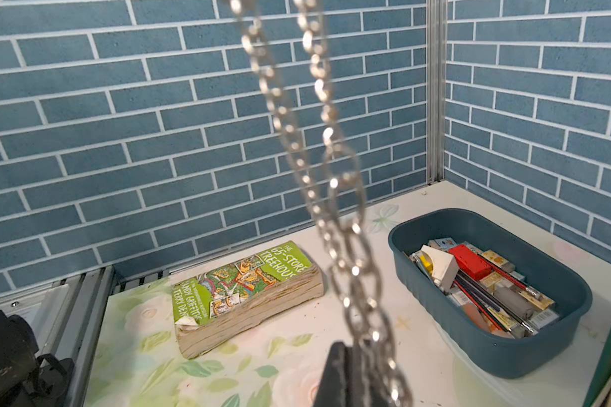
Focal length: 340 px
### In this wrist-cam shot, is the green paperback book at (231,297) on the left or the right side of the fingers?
left

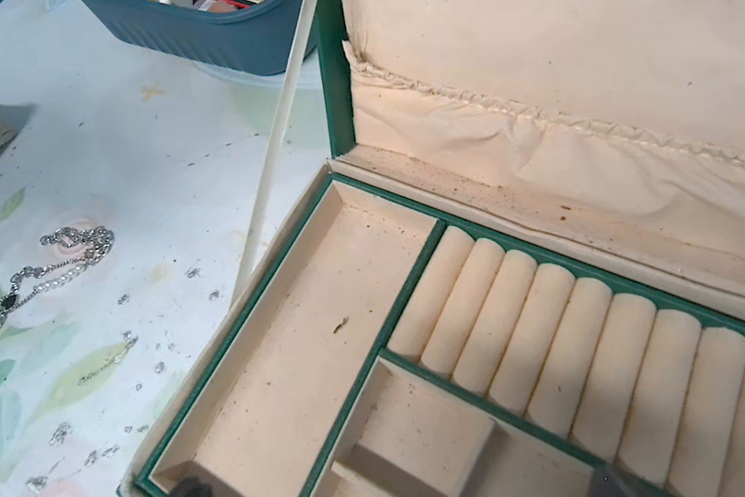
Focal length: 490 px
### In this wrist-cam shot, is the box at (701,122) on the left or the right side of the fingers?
right

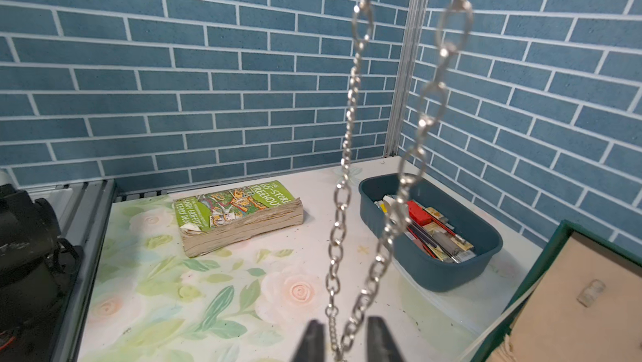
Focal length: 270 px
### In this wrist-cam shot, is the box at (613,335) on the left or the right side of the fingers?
right

